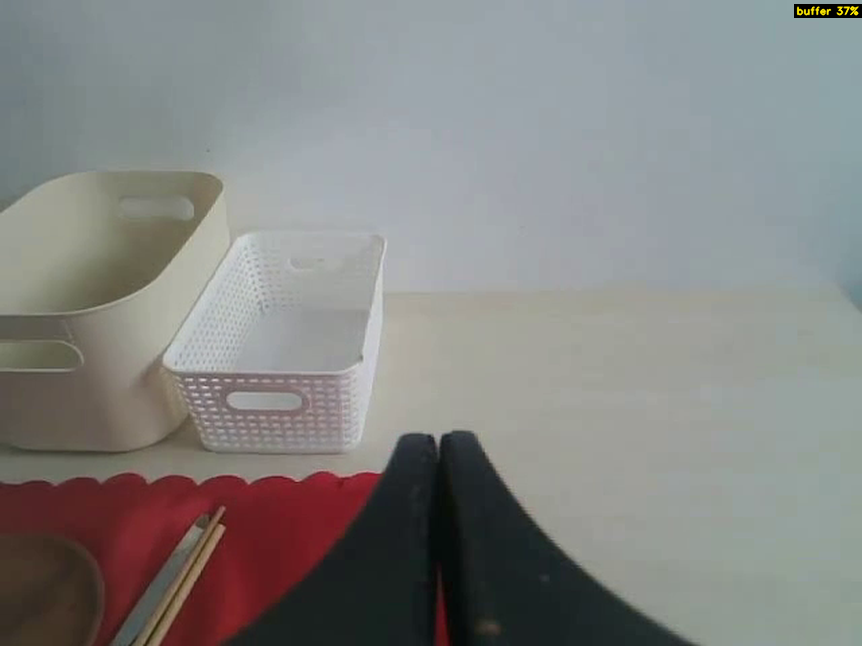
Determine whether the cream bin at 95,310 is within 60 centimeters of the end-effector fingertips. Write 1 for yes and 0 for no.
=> 1
